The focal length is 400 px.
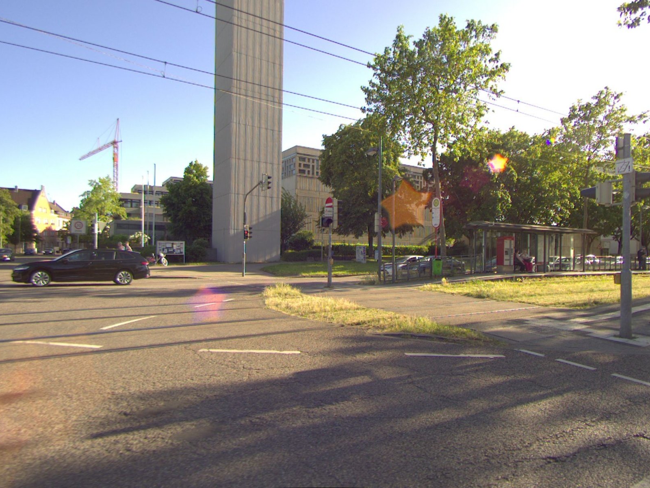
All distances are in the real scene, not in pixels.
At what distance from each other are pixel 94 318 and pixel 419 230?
6324 centimetres

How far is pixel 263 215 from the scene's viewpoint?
36.9 m

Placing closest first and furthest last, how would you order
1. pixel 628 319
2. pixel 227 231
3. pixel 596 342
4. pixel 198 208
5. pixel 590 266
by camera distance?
pixel 596 342 → pixel 628 319 → pixel 590 266 → pixel 227 231 → pixel 198 208

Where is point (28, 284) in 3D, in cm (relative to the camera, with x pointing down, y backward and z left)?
(138, -1429, 1061)

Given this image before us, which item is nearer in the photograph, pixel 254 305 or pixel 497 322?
pixel 497 322

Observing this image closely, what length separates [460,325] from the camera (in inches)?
270

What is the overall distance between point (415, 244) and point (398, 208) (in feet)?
69.4

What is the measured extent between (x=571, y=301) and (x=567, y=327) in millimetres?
3813

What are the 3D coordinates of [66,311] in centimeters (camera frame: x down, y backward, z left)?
(134, -821, 532)

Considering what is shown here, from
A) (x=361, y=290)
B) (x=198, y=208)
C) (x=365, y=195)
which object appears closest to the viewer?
(x=361, y=290)

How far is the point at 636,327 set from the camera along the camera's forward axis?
24.5 feet

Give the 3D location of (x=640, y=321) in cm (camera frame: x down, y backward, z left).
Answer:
(151, -816, -644)

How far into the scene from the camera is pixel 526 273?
19187 millimetres

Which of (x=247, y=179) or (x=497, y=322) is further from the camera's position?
(x=247, y=179)

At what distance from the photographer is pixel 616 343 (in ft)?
20.9

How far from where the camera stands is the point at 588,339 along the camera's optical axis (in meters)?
6.51

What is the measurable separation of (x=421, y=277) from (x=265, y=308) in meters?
10.2

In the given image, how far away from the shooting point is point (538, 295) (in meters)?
11.4

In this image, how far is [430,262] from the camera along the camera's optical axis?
18573 millimetres

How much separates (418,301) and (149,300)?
272 inches

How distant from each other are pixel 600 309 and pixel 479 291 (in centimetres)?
351

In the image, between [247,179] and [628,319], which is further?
[247,179]

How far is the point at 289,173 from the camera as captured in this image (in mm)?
55617
